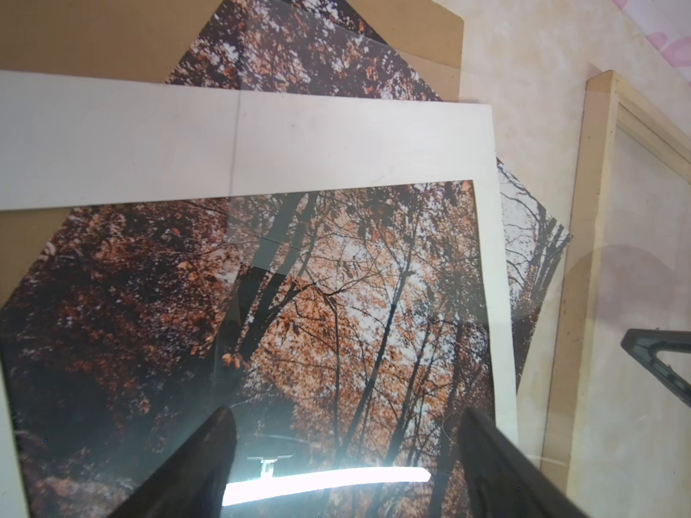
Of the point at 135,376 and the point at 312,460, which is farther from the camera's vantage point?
the point at 312,460

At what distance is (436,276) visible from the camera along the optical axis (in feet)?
0.646

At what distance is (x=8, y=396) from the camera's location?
4.52 inches

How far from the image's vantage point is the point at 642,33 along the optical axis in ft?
1.069

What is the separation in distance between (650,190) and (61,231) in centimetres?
50.8

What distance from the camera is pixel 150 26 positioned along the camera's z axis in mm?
136

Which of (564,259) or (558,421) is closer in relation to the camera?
(558,421)

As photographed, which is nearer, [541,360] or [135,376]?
[135,376]

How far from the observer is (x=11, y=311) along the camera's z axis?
0.115m

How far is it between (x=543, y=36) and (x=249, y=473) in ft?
1.237

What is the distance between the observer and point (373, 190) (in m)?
0.180

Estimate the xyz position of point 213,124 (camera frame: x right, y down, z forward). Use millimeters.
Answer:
(-66, -63, 146)

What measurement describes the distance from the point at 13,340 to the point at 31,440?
0.126 ft

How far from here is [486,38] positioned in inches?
8.92

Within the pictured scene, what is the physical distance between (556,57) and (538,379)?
0.267 m

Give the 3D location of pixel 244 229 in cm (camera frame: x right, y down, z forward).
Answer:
(-5.2, -1.4, 15.1)

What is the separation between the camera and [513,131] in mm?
237

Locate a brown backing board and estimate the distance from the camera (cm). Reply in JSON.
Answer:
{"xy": [53, 35], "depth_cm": 12.2}
